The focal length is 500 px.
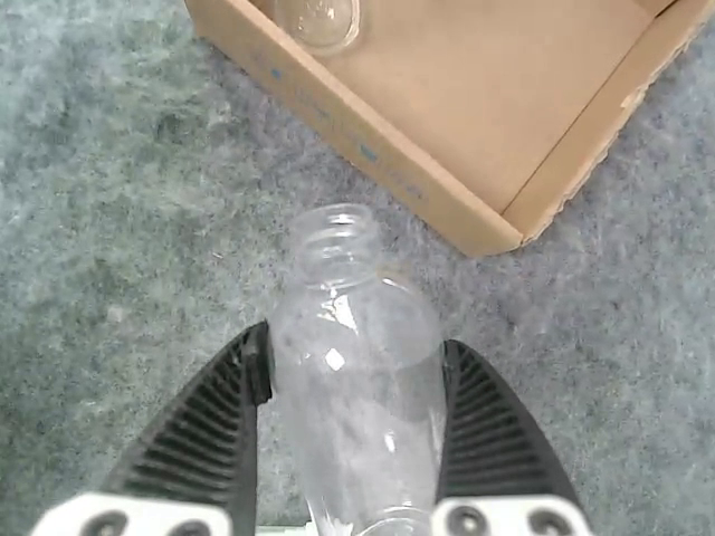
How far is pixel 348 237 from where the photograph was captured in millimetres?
156

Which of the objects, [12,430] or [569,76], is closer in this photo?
[12,430]

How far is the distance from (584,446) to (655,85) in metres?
0.176

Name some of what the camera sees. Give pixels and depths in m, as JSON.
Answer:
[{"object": "cardboard box", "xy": [469, 111], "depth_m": 0.233}]

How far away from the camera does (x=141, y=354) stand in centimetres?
20.6

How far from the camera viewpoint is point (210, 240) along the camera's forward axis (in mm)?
213

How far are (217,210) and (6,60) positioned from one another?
0.359ft

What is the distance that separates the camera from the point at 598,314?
234 millimetres

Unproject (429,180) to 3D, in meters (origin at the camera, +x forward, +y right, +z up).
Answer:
(0.176, 0.022, 0.031)

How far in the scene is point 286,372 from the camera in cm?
13.5

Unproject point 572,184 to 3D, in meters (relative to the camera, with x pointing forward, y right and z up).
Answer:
(0.182, 0.074, 0.030)

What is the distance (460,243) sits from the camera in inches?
8.31

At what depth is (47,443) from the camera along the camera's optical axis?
0.199m

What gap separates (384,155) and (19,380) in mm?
169

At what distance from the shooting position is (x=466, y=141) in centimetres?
23.1

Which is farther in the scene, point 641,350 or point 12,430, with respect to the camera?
point 641,350

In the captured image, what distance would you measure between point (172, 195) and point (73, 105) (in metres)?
0.056
